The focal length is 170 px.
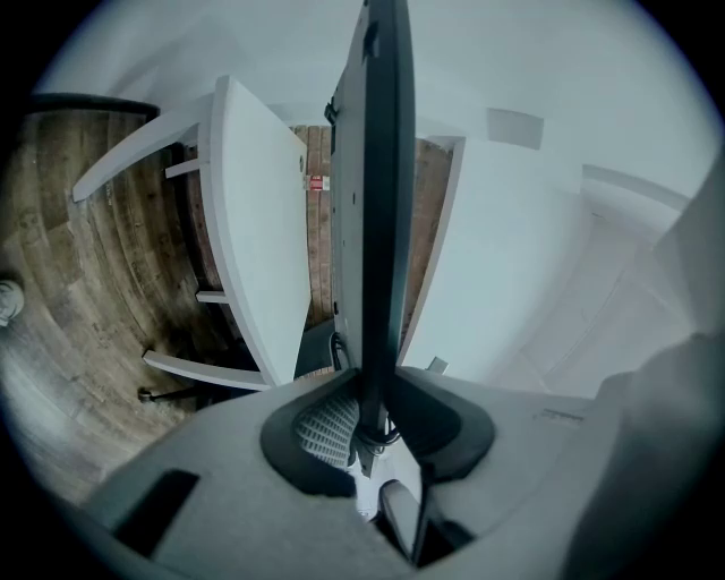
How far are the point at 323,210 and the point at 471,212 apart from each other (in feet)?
2.437

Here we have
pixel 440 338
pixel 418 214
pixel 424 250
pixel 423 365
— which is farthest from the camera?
pixel 423 365

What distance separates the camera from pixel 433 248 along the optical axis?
930 mm

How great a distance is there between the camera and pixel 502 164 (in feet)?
1.905

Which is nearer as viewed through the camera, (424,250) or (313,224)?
(313,224)

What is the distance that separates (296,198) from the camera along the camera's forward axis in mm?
610

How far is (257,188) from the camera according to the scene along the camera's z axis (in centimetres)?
28.5

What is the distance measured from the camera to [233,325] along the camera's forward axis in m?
1.219

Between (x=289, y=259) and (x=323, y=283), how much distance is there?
475mm

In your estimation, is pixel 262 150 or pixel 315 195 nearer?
pixel 262 150

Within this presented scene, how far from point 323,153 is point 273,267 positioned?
0.618 meters

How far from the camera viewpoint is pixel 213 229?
210 millimetres

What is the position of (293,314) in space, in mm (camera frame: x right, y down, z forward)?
(-289, 104, 654)

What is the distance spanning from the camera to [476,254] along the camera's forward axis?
86.3 cm

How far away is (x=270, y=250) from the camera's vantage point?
39.8 centimetres

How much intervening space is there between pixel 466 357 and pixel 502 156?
5.509ft

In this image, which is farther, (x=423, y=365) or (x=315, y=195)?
(x=423, y=365)

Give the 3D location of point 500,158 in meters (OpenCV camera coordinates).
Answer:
(0.632, -0.617, 0.562)

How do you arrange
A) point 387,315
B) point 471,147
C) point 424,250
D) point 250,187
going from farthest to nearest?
point 424,250
point 471,147
point 250,187
point 387,315

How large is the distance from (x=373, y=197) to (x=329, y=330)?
101.0cm

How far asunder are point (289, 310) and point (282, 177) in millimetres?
446

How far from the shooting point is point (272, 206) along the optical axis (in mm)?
383

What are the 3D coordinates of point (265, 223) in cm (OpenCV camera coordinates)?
(-23.4, -15.2, 35.3)
